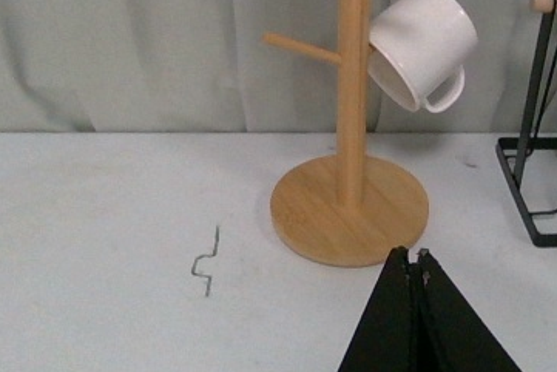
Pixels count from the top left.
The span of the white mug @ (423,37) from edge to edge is 9 cm.
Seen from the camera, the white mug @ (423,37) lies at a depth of 42 cm.
